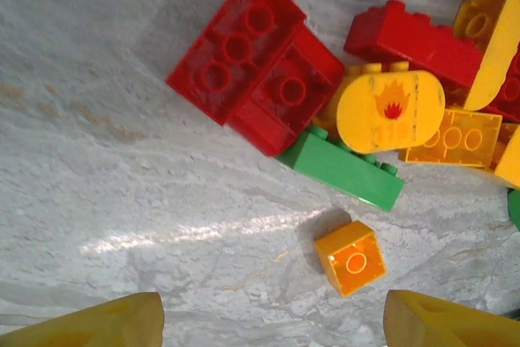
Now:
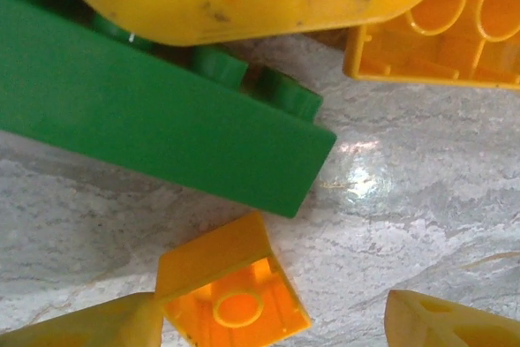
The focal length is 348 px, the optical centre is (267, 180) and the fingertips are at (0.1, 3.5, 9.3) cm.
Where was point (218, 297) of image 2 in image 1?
[348, 257]
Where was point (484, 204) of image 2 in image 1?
[454, 221]
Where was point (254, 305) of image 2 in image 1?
[363, 262]
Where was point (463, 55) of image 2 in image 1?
[439, 152]
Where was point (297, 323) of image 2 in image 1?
[380, 271]
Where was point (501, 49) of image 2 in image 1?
[452, 151]
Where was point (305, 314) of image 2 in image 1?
[384, 266]
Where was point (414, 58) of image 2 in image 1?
[421, 154]
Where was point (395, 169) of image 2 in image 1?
[412, 201]
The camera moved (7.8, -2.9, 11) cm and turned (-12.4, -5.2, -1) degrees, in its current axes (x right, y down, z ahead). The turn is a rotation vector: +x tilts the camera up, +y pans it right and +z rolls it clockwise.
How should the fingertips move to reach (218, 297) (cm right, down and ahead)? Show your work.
In image 1: (348, 257)
Lens distortion: small
With the camera's turn undone = (348, 257) rotated by (12.4, 5.2, 1) degrees = (379, 183)
Disparity in x = 379 − 218 = 161 px
Pixels from centre = 379 − 267 = 112 px
Depth = (focal length × move right − pixels from centre × move ahead) / disparity = (348 × 7.8 − 112 × 11) / 161 = (2714.4 − 1232) / 161 = 1482.4 / 161 = 9.2 cm
Right of the camera = (x − centre x) × depth / focal length = (218 − 267) × 9.2 / 348 = -1.3 cm
Down from the camera = (y − centre y) × depth / focal length = (297 − 180) × 9.2 / 348 = 3.1 cm
Offset = (right, down, depth) − fingertips = (-1.3, 3.1, 9.2) − (0.1, 3.5, 9.3) = (-1.4, -0.4, -0.1) cm
Between the fingers? yes
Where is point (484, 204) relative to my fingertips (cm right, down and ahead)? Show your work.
In image 1: (454, 221)
Lens distortion: small
With the camera's turn undone = (454, 221) rotated by (12.4, 5.2, 1) degrees = (496, 149)
Disparity in y = 149 − 204 = -55 px
Pixels from centre = 149 − 180 = -31 px
Depth = (focal length × move down − pixels from centre × move ahead) / disparity = (348 × (-2.9) − (-31) × 11) / (-55) = (-1009.2 − (-341)) / (-55) = -668.2 / (-55) = 12.1 cm
Right of the camera = (x − centre x) × depth / focal length = (484 − 267) × 12.1 / 348 = 7.5 cm
Down from the camera = (y − centre y) × depth / focal length = (204 − 180) × 12.1 / 348 = 0.8 cm
Offset = (right, down, depth) − fingertips = (7.5, 0.8, 12.1) − (0.1, 3.5, 9.3) = (7.4, -2.7, 2.8) cm
Between the fingers? no
